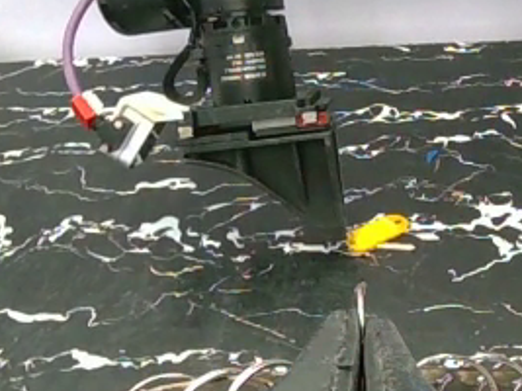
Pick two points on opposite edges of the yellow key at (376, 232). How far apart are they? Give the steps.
Actual size ≈ 4.6 cm
Edges: (351, 245), (405, 218)
Apparent size = √((405 - 351)² + (245 - 218)²) = 60 px
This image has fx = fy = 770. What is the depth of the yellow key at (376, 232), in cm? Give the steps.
Distance from the camera = focal length × actual size / apparent size = 770 × 4.6 / 60 = 59.0 cm
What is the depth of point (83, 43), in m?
0.816
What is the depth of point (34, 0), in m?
0.801
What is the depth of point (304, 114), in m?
0.484
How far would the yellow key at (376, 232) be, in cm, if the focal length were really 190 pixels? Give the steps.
Distance from the camera = focal length × actual size / apparent size = 190 × 4.6 / 60 = 14.6 cm
